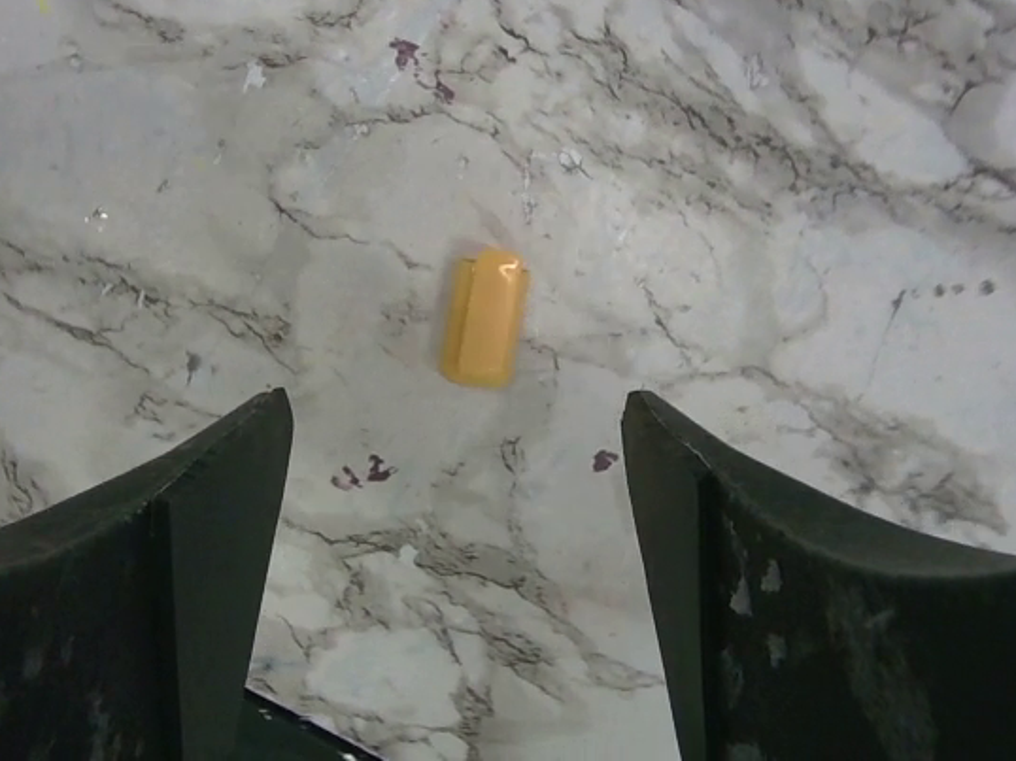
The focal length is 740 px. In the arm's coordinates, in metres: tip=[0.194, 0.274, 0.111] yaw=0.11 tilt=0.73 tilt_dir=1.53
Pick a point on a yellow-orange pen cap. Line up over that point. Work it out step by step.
Yellow-orange pen cap: at (491, 280)
Where the gripper would land: (429, 328)
Offset right in the picture ≈ 0.019 m
Offset up in the picture ≈ 0.017 m
Picture right, in the arm's axes = (cos(yaw), sin(yaw)) = (cos(0.11), sin(0.11)) = (0.994, 0.110)
Picture up, in the arm's axes = (-sin(yaw), cos(yaw)) = (-0.110, 0.994)
Move = offset right * picture right + offset up * picture up = 0.019 * (0.994, 0.110) + 0.017 * (-0.110, 0.994) = (0.017, 0.019) m
New position = tip + move = (0.194, 0.274) + (0.017, 0.019) = (0.211, 0.293) m
Distance to move = sqrt(0.017^2 + 0.019^2) = 0.025 m
Lined up before moving (within 0.02 m)? 0.025 >= 0.02, so no
